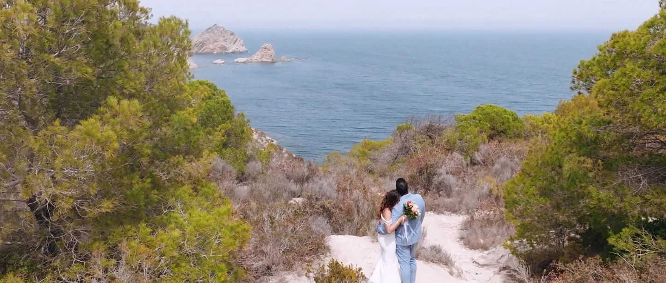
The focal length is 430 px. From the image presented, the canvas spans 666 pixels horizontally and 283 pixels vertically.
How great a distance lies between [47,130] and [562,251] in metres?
7.53

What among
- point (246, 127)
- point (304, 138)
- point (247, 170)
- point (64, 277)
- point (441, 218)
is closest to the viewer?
point (64, 277)

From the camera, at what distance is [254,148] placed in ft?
55.8

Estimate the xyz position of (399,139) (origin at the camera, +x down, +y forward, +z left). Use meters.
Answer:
(-0.09, 17.93, -2.72)

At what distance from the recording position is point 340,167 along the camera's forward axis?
16594 mm

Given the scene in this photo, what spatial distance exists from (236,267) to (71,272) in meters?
2.09

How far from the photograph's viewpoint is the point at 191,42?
20.2 feet

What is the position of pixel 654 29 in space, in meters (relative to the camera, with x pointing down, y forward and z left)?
(-1.34, 5.35, -3.87)

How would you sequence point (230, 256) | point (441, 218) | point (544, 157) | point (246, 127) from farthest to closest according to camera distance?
point (246, 127), point (441, 218), point (544, 157), point (230, 256)

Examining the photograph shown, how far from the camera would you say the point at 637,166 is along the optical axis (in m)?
5.53

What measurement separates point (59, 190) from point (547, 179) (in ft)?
21.5

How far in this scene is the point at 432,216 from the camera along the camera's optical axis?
1147cm

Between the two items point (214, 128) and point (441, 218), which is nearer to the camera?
point (441, 218)

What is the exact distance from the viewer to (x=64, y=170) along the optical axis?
3.97m

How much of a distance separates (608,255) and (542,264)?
4.61 ft

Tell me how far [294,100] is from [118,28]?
54.0 metres

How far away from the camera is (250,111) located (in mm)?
51416

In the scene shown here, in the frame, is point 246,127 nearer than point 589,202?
No

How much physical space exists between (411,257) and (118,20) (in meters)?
4.96

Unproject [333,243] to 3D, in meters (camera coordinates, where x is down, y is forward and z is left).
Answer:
(1.95, 8.31, 0.00)

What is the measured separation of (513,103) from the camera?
5562 centimetres

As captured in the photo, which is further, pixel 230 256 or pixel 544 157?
pixel 544 157

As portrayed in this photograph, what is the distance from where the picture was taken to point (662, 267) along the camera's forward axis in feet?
16.3
